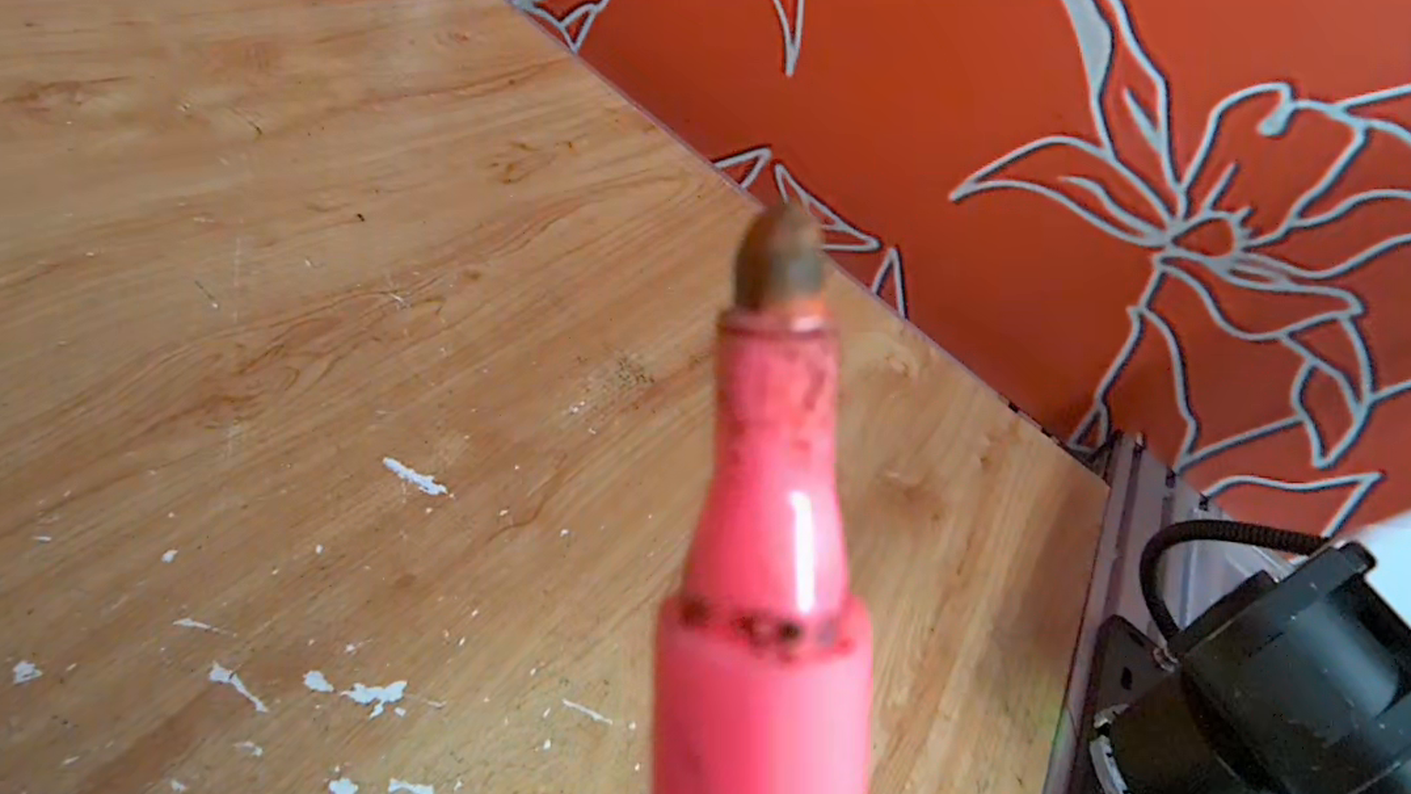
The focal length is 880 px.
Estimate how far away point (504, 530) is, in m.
0.371
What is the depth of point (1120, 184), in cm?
63.4
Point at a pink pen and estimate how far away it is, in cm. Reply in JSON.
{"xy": [762, 677], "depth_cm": 5.5}
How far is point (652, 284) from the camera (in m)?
0.542
